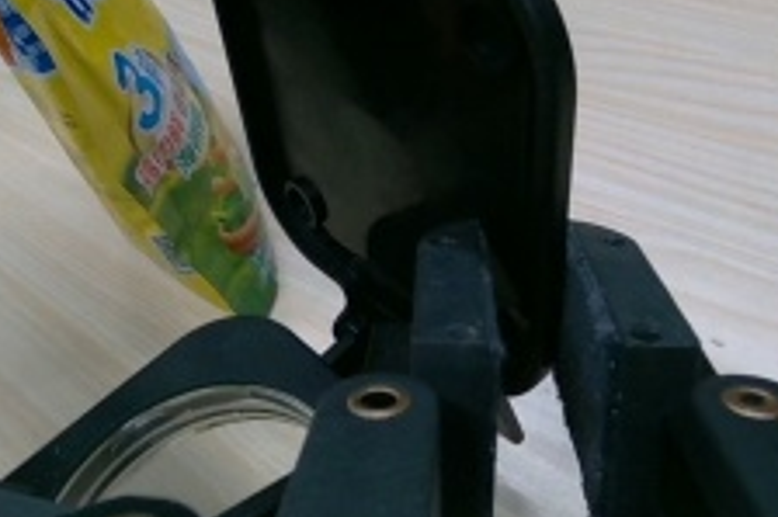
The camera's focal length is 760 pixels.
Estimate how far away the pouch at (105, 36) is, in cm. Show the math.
True span ~ 4.4 cm
Edges: (24, 92), (153, 4)
Apparent span = sqrt((153 - 24)**2 + (92 - 4)**2) = 156 px
Distance = focal length * true span / apparent span = 760 * 4.4 / 156 = 21.4 cm
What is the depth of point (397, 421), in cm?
6.7
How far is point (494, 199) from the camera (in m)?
0.092
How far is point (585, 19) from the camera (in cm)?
35.5
